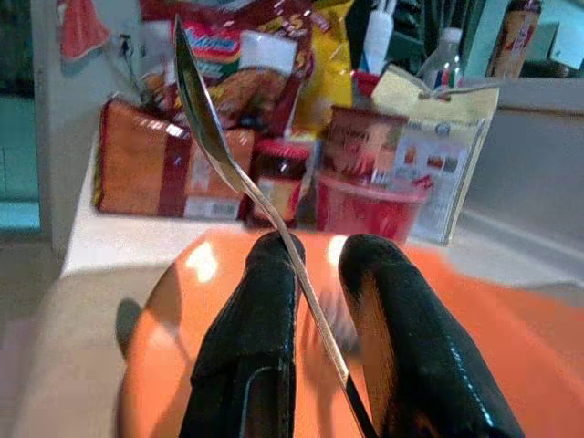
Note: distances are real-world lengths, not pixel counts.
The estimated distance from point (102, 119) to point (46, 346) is 10.0in.
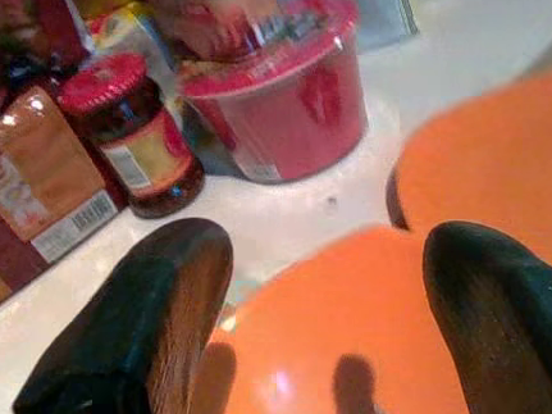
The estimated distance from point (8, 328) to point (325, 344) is 10.0in.
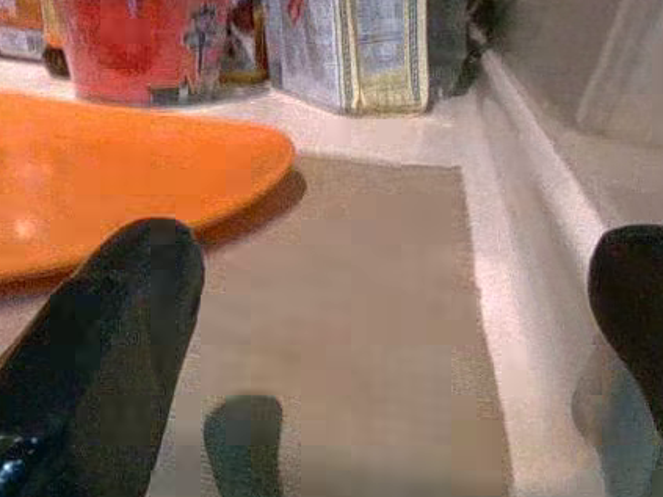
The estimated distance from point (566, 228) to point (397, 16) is 12.1in.
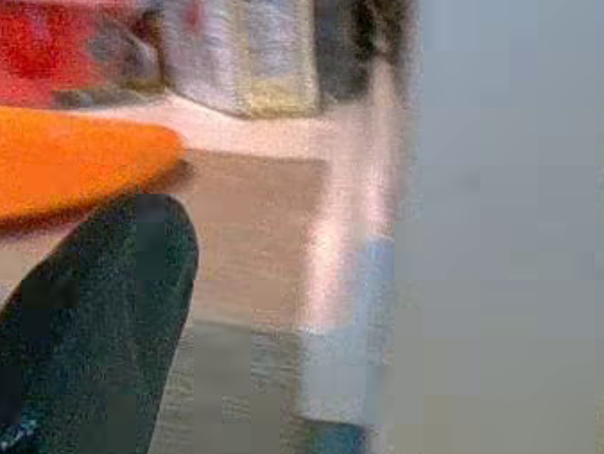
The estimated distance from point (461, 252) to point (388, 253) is 0.9in.
